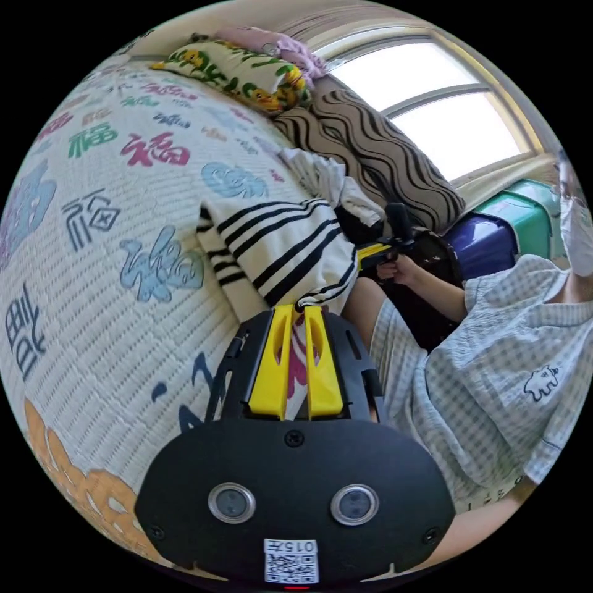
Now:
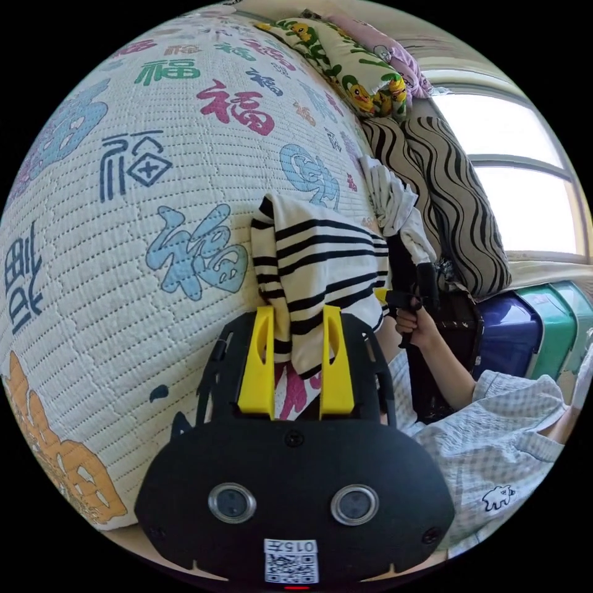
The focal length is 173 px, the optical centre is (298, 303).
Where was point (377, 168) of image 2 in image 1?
[298, 156]
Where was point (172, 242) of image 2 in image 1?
[137, 264]
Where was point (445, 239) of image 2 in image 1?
[388, 193]
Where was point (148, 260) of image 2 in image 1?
[122, 282]
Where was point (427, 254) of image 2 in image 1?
[373, 212]
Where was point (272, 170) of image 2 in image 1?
[199, 188]
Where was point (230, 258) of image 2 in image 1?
[186, 262]
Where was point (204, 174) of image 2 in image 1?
[146, 209]
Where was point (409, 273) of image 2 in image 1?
[366, 234]
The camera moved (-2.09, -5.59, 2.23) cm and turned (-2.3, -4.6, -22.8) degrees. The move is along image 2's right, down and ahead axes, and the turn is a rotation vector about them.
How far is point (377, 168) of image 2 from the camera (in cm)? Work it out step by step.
Same point in image 1: (298, 156)
Lens distortion: too large to triangulate
Depth ~ 46.1 cm
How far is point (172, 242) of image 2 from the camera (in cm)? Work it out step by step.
Same point in image 1: (137, 264)
Lens distortion: too large to triangulate
Depth ~ 12.1 cm
